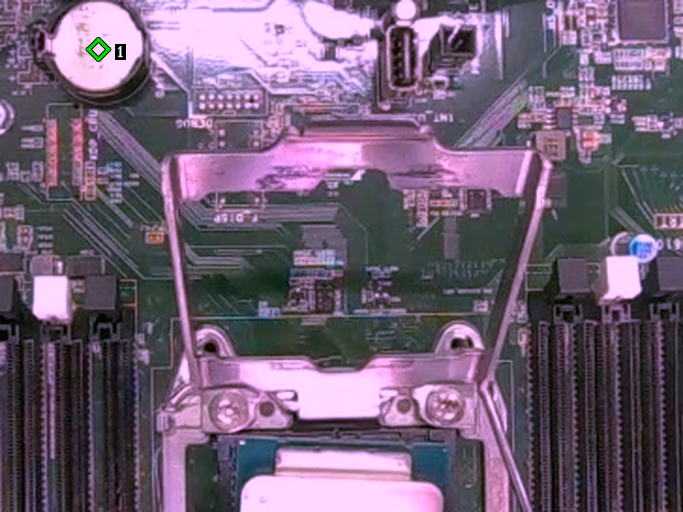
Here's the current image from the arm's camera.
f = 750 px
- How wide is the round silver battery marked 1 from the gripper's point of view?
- 24 millimeters
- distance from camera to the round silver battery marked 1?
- 161 millimeters
